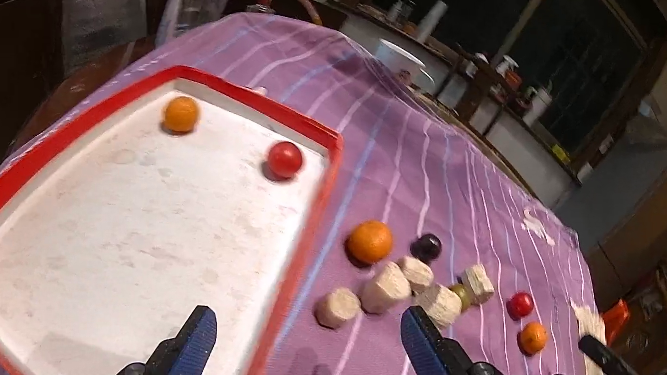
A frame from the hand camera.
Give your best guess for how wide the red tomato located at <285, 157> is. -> Around 1.2 inches
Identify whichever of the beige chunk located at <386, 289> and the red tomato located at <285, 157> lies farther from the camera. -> The red tomato
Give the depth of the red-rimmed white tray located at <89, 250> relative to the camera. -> Around 5.7 inches
